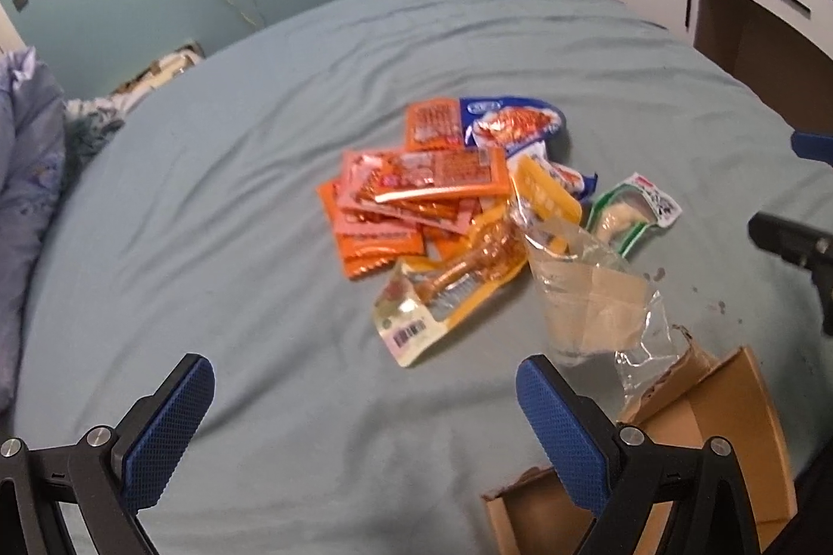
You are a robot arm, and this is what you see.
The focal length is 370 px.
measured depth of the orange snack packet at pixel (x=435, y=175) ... 29.4 cm
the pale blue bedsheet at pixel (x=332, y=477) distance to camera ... 20.8 cm
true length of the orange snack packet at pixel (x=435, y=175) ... 11.7 cm
